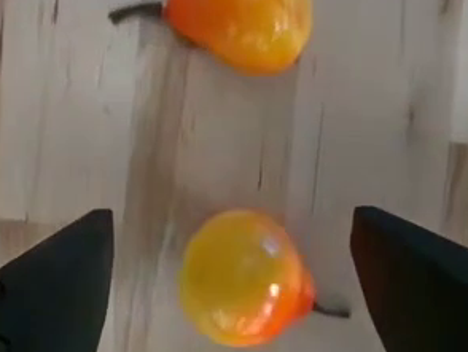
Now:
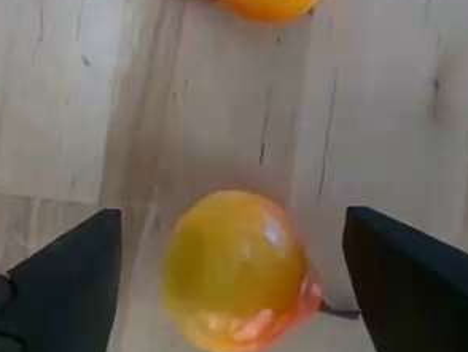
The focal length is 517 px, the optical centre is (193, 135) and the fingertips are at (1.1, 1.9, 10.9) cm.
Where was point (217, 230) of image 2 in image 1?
[224, 244]
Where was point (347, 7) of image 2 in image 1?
[330, 50]
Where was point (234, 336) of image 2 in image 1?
[242, 332]
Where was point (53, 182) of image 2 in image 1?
[84, 209]
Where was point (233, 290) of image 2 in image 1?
[239, 294]
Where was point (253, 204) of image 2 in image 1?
[254, 222]
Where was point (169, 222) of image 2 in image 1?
[184, 238]
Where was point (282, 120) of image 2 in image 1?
[276, 150]
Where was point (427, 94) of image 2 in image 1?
[403, 125]
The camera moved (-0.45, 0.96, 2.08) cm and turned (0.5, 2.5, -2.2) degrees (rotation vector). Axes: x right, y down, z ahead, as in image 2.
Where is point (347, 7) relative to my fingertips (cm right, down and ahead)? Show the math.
Match in image 1: (330, 50)
Lens distortion: small
Without the rotation = (330, 50) rotated by (-0.5, -2.5, 2.2) degrees = (309, 60)
Parallax in y = 60 − 7 = 53 px
Pixels from centre = 60 − 135 = -75 px
Depth = (focal length × move down − pixels from centre × move ahead) ÷ parallax = (517 × 0.96 − (-75) × 2.08) ÷ 53 = (496.32 − (-156)) ÷ 53 = 652.32 ÷ 53 = 12.3 cm
Right of the camera = (x − centre x) × depth ÷ focal length = (347 − 193) × 12.3 ÷ 517 = 3.7 cm
Down from the camera = (y − centre y) × depth ÷ focal length = (7 − 135) × 12.3 ÷ 517 = -3.0 cm
Offset = (right, down, depth) − fingertips = (3.7, -3.0, 12.3) − (1.1, 1.9, 10.9) = (2.6, -4.9, 1.4) cm
Between the fingers? no
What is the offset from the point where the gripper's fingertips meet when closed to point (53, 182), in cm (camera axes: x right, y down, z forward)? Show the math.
Match in image 1: (84, 209)
Lens distortion: small
Without the rotation = (84, 209) rotated by (-0.5, -2.5, 2.2) degrees = (57, 210)
Parallax in y = 210 − 182 = 28 px
Pixels from centre = 210 − 135 = 75 px
Depth = (focal length × move down − pixels from centre × move ahead) ÷ parallax = (517 × 0.96 − 75 × 2.08) ÷ 28 = (496.32 − 156) ÷ 28 = 340.32 ÷ 28 = 12.2 cm
Right of the camera = (x − centre x) × depth ÷ focal length = (53 − 193) × 12.2 ÷ 517 = -3.3 cm
Down from the camera = (y − centre y) × depth ÷ focal length = (182 − 135) × 12.2 ÷ 517 = 1.1 cm
Offset = (right, down, depth) − fingertips = (-3.3, 1.1, 12.2) − (1.1, 1.9, 10.9) = (-4.4, -0.8, 1.3) cm
Between the fingers? maybe
